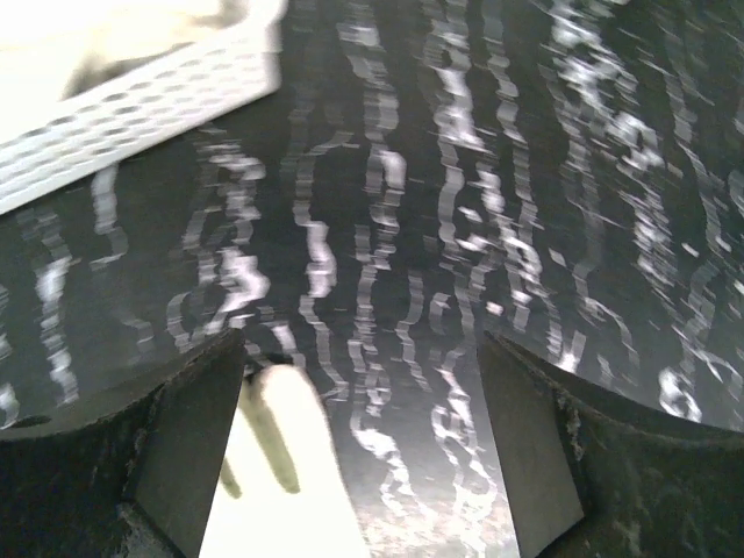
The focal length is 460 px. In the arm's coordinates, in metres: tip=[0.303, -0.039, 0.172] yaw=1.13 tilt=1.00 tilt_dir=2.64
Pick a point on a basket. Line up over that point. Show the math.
Basket: pixel (200, 81)
Spot straight below the gripper: (339, 341)
Offset right in the picture ≈ -0.086 m
Offset up in the picture ≈ 0.150 m
Picture right, in the arm's axes = (cos(yaw), sin(yaw)) = (cos(1.13), sin(1.13)) = (0.427, 0.904)
Picture up, in the arm's axes = (-sin(yaw), cos(yaw)) = (-0.904, 0.427)
Move = offset right × picture right + offset up × picture up = -0.086 × (0.427, 0.904) + 0.150 × (-0.904, 0.427) = (-0.172, -0.014) m
New position = tip + move = (0.303, -0.039) + (-0.172, -0.014) = (0.131, -0.053) m
Length of the move = √((-0.172)² + (-0.014)²) = 0.173 m
Already lined up (within 0.02 m)? 0.173 ≥ 0.02, so no
